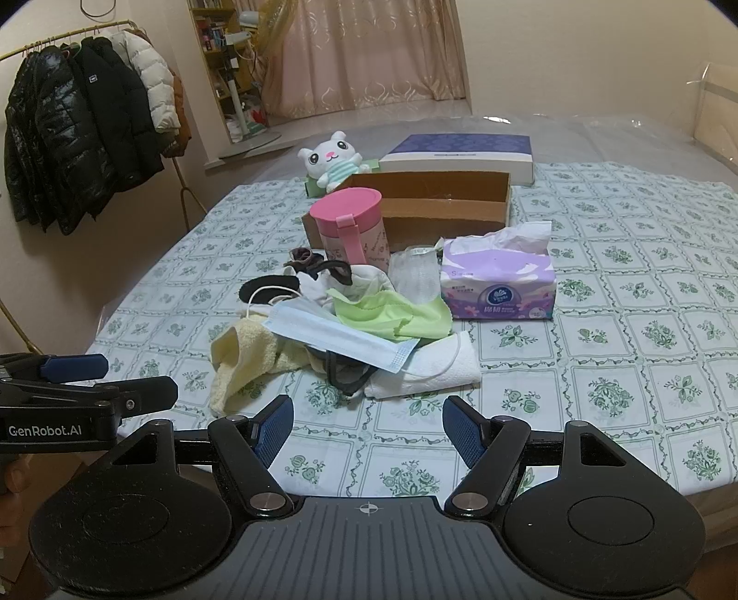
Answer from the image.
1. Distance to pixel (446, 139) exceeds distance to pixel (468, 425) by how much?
about 74cm
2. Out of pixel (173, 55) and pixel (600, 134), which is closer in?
pixel (600, 134)
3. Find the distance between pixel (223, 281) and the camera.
about 60cm
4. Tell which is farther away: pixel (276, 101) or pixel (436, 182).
pixel (276, 101)
